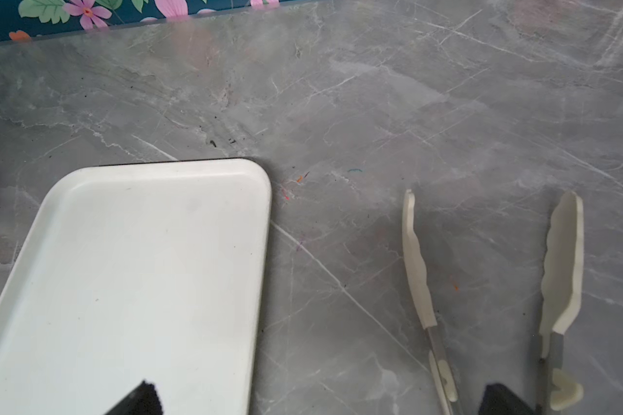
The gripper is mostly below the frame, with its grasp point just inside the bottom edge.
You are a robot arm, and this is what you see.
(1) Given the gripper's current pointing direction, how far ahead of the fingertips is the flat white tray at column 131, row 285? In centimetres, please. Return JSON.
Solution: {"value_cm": 15}
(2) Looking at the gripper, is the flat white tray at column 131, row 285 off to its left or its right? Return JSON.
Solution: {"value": "left"}
